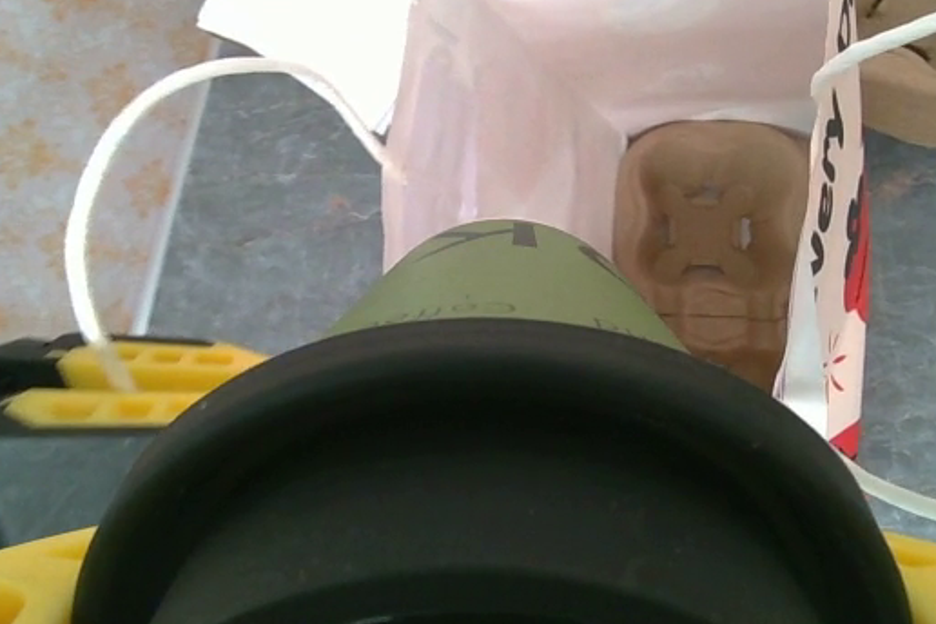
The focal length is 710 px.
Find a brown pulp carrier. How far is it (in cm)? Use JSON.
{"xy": [713, 247], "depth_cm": 38.5}
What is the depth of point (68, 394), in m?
0.15
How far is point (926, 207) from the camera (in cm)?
38.0
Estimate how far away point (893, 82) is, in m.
0.29
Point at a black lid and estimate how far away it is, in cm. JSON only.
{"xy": [496, 528], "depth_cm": 5.2}
